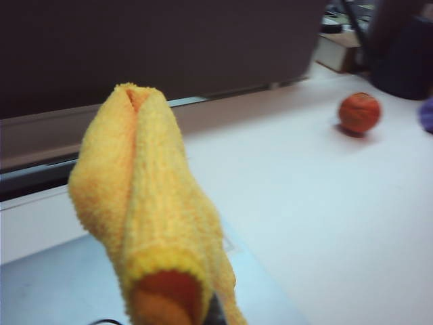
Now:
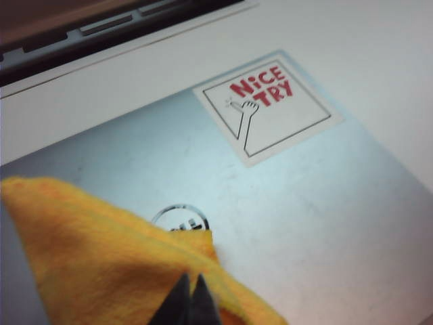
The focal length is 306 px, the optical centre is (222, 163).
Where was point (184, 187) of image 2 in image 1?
[109, 302]
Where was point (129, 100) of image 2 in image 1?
[77, 228]
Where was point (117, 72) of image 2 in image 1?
[71, 204]
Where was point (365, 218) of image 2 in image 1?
out of view
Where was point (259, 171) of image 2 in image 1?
hidden
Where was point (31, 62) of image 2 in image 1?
out of view
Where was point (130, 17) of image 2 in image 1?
hidden
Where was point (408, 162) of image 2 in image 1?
[285, 284]
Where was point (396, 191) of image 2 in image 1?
[269, 306]
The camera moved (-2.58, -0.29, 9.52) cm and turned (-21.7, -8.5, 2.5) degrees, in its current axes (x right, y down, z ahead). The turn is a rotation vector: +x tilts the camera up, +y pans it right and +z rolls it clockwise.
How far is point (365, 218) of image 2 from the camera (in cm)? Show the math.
In image 1: out of view, so can't triangulate
Estimated depth ≈ 19.8 cm
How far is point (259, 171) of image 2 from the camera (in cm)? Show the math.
In image 1: hidden, so can't triangulate
Estimated depth ≈ 21.7 cm
